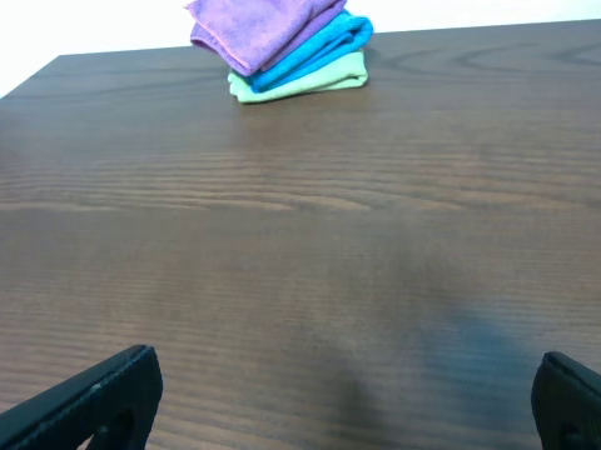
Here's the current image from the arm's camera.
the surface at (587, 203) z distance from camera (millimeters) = 278
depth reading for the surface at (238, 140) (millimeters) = 417
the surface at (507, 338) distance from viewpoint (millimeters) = 223
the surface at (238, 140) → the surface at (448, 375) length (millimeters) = 298
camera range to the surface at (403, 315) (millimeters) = 247
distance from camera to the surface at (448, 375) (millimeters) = 216
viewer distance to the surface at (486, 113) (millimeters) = 378
